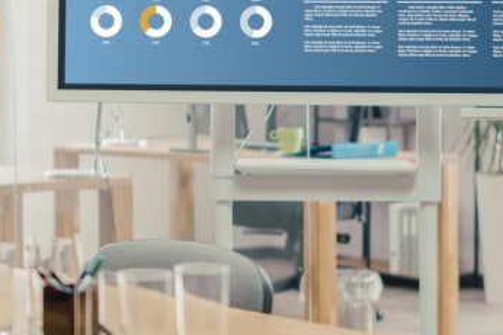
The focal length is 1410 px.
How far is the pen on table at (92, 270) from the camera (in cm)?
197.7
